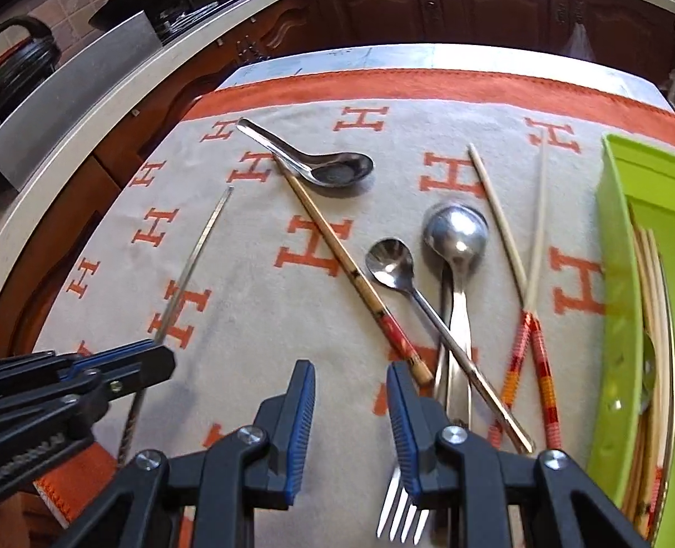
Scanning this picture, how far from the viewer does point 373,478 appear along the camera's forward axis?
0.454 ft

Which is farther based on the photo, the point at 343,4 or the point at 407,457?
the point at 343,4

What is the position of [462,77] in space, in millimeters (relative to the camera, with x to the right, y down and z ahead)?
(133, -213, 305)

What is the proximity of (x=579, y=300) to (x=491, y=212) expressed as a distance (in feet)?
0.265

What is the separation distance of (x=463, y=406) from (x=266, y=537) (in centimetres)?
12.0

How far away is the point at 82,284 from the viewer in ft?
0.929

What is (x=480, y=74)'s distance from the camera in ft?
0.992

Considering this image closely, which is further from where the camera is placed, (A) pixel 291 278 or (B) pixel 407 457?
(A) pixel 291 278

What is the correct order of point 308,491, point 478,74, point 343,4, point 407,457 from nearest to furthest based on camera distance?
point 407,457, point 308,491, point 478,74, point 343,4

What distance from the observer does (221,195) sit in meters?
0.285

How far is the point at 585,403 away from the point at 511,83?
31.3cm

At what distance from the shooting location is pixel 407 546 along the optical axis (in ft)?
0.379

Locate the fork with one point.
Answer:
(405, 511)

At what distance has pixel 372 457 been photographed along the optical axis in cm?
14.4

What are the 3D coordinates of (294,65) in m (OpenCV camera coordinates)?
(-0.065, -0.309, 0.435)

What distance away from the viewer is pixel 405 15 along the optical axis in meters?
0.745

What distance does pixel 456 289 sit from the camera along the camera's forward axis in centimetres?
17.4

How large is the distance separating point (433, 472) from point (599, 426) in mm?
114
